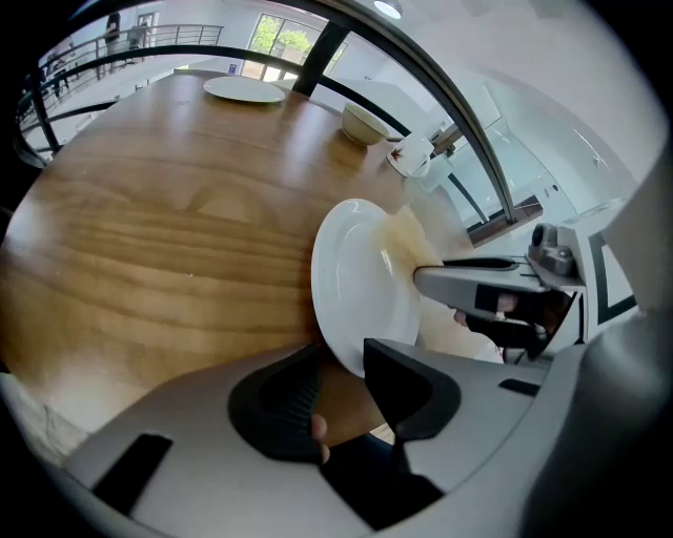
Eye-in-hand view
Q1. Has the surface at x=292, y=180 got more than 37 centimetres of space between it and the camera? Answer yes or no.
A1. No

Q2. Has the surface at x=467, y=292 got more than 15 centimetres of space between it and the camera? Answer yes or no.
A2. No

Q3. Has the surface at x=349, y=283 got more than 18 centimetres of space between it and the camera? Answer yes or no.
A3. No

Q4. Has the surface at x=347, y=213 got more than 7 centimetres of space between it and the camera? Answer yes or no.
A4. Yes

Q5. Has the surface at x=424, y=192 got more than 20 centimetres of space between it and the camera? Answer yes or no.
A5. Yes

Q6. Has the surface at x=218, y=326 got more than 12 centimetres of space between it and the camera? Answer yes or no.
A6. No

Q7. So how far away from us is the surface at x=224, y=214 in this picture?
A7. About 10.5 centimetres

